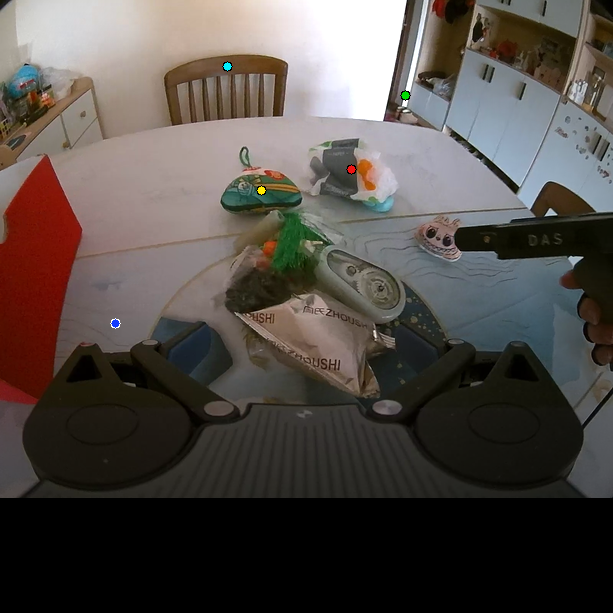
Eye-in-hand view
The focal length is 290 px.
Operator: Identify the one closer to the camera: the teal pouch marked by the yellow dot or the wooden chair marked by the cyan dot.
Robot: the teal pouch
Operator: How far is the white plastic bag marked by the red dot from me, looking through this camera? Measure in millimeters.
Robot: 278 mm
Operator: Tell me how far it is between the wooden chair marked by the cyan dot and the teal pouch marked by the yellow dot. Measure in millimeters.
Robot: 846 mm
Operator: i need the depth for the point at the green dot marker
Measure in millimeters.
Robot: 2497 mm
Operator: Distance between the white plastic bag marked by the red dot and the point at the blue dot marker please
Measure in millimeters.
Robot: 262 mm
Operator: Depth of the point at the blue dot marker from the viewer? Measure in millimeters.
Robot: 195 mm
